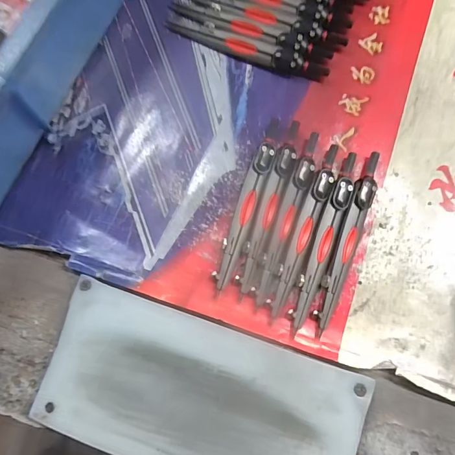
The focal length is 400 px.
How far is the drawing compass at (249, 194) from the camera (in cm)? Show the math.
Edges: (277, 119), (216, 290)
Real size: about 12.6 cm
Apparent size = sqrt((277 - 216)^2 + (290 - 119)^2) = 182 px
Depth = focal length * real size / apparent size = 400 * 12.6 / 182 = 27.7 cm
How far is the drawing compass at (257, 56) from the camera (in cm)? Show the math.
Edges: (168, 28), (329, 73)
Real size: about 12.7 cm
Apparent size = sqrt((329 - 168)^2 + (73 - 28)^2) = 167 px
Depth = focal length * real size / apparent size = 400 * 12.7 / 167 = 30.4 cm
